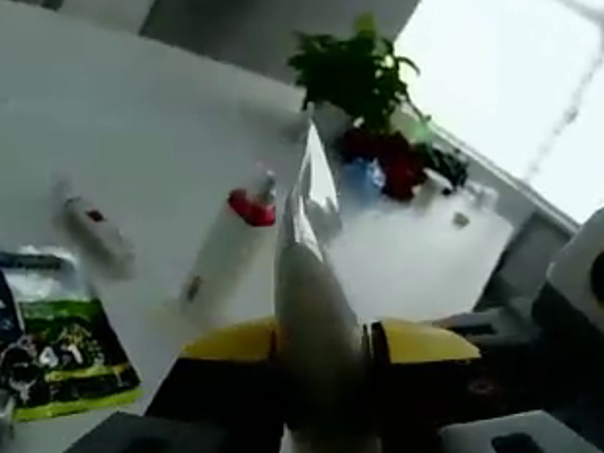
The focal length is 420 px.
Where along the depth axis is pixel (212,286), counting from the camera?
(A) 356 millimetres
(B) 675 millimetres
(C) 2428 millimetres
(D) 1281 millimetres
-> (A) 356 millimetres
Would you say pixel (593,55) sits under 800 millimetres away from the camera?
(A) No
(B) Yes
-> (A) No
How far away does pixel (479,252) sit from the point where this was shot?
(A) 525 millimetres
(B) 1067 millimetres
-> (B) 1067 millimetres
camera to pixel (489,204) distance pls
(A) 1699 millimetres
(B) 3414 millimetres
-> (A) 1699 millimetres
